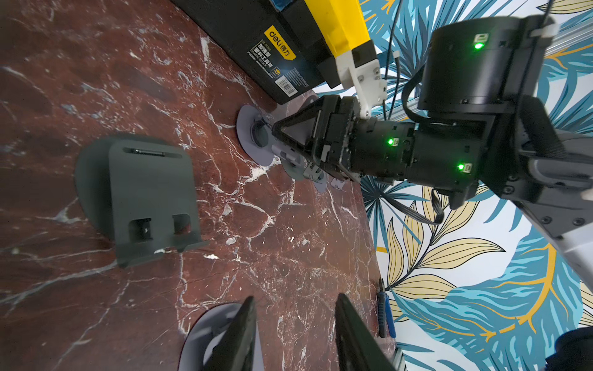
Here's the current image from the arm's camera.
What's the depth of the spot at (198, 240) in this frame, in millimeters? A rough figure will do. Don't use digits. one hundred seventy-seven millimetres
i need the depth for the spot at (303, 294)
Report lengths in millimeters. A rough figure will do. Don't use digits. three hundred nine millimetres
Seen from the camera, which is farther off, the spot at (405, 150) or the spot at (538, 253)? the spot at (538, 253)
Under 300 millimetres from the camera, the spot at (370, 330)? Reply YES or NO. NO
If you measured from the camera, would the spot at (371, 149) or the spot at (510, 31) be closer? the spot at (510, 31)
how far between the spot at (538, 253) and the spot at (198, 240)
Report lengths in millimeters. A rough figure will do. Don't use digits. eight hundred four millimetres
